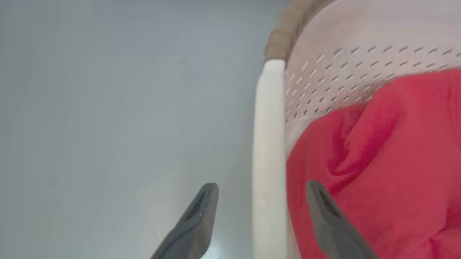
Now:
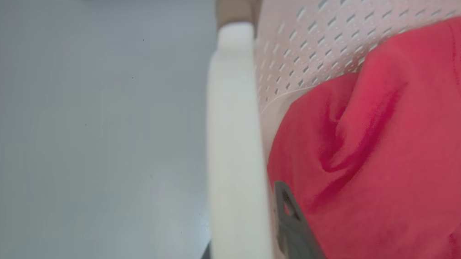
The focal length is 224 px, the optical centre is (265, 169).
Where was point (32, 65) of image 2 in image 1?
[38, 96]
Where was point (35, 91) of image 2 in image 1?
[32, 133]
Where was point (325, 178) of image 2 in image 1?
moved
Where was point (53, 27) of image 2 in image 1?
[80, 51]
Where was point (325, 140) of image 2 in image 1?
moved
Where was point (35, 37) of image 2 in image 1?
[53, 59]
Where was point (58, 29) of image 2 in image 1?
[85, 54]
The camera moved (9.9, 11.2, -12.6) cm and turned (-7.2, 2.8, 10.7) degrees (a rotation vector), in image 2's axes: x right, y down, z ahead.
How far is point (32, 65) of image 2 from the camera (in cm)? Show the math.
Match in image 1: (38, 96)
Lens distortion: too large to triangulate
Depth by eye ≈ 35.7 cm
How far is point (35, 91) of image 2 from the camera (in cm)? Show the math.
Match in image 1: (32, 133)
Lens distortion: too large to triangulate
Depth by eye ≈ 35.6 cm
